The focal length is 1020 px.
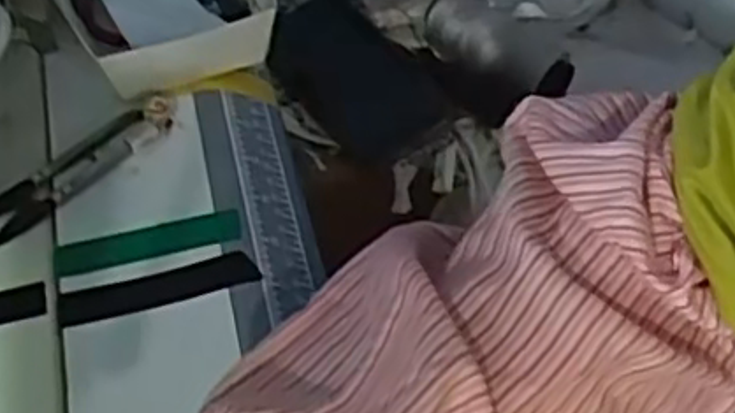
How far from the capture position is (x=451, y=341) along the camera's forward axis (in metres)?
0.32

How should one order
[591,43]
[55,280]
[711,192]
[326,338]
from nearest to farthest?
[711,192]
[326,338]
[55,280]
[591,43]

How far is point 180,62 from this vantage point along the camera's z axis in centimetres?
49.8

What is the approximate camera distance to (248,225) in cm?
44.8

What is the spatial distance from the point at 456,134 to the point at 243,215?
31.4 centimetres

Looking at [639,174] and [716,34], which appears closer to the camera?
[639,174]

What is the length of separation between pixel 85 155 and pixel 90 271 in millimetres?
69

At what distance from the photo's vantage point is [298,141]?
0.74m

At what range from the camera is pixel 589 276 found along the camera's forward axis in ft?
1.11

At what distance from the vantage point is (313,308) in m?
0.36

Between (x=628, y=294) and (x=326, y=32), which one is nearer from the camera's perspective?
(x=628, y=294)

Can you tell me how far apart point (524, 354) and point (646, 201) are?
0.06 m

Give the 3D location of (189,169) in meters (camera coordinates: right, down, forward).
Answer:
(-0.080, -0.017, 0.465)

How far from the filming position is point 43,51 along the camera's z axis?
1.767ft

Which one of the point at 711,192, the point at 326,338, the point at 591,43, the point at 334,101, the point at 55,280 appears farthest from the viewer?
the point at 334,101

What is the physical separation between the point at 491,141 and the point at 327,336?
399 mm

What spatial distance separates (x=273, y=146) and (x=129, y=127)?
2.72 inches

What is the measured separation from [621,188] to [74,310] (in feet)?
0.73

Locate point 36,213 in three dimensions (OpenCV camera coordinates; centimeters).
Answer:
(-14.5, 0.3, 45.2)

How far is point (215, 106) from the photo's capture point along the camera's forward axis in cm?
50.5

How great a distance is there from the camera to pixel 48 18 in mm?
549

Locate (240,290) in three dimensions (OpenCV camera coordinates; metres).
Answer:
(-0.052, 0.034, 0.418)
